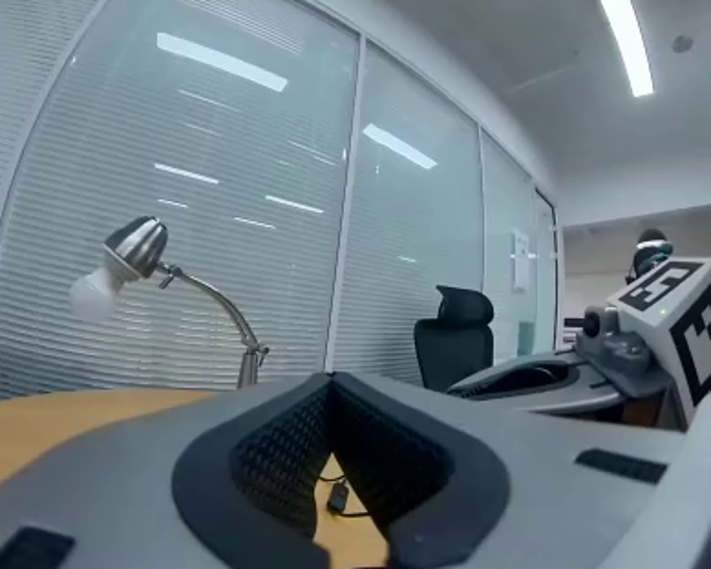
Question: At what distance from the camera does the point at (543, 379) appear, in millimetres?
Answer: About 174 millimetres.

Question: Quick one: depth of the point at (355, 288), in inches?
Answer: About 42.4 inches.

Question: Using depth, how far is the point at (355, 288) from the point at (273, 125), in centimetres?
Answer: About 68.9 centimetres.

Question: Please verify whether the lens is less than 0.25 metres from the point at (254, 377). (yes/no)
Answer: No.

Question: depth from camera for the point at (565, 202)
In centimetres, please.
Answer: About 301.1 centimetres.

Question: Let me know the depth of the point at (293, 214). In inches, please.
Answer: About 36.0 inches.

